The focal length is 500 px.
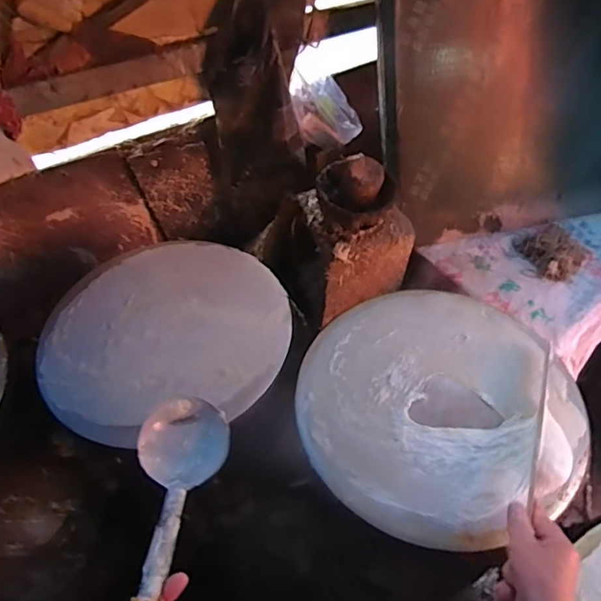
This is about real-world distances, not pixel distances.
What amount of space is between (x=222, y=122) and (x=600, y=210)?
830 mm

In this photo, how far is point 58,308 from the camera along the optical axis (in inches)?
31.94

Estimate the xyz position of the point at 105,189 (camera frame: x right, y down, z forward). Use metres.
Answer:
(-0.395, -0.225, 1.017)

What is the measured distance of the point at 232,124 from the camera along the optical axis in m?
0.927

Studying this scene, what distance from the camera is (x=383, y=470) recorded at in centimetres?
62.0

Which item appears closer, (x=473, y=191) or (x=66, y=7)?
(x=66, y=7)

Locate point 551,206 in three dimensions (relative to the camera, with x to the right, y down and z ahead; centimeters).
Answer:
(53.8, -20.1, 106.3)

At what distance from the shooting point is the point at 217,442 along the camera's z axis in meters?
0.576

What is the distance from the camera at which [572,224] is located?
1072 mm

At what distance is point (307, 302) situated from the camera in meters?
1.110

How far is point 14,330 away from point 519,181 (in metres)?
1.107

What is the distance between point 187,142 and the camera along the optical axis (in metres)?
0.995

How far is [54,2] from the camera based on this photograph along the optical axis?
0.767 m

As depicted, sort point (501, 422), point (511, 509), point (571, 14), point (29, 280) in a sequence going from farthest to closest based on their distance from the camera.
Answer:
point (29, 280)
point (571, 14)
point (501, 422)
point (511, 509)

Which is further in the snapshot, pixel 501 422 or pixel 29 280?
pixel 29 280

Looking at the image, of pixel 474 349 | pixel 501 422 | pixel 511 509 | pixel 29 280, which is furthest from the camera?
pixel 29 280

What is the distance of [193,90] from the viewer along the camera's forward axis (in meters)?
0.929

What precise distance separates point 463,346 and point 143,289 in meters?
0.506

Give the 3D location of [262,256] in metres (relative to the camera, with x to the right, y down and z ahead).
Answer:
(-0.083, -0.094, 1.085)

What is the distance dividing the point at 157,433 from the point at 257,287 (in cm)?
31.0

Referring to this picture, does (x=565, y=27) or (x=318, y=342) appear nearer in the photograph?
(x=318, y=342)

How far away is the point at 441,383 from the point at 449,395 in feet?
0.066

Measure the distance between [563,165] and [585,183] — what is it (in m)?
0.074
